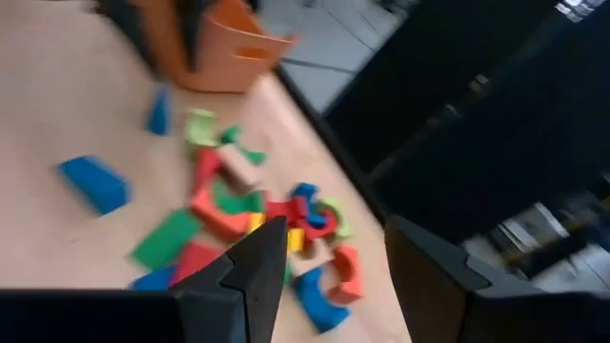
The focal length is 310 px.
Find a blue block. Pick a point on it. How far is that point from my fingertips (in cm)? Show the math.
Where the fingertips would meet: at (336, 225), depth ≈ 10.9 cm
Blue block: at (100, 184), depth ≈ 27.4 cm
Ahead = object depth − fingertip depth = 27.4 − 10.9 = 16.5 cm
Right of the fingertips ≈ -19.6 cm
Down from the fingertips ≈ -0.8 cm
Distance = √(ahead² + right² + down²) = √(16.5² + (-19.6)² + (-0.8)²) = 25.6 cm
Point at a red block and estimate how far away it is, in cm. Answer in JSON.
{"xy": [197, 255], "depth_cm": 26.9}
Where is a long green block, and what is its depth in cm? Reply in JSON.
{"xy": [155, 252], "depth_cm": 27.6}
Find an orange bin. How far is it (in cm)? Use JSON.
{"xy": [240, 53], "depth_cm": 42.7}
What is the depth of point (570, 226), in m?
2.410
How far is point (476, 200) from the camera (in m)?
1.404
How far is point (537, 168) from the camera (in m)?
1.240
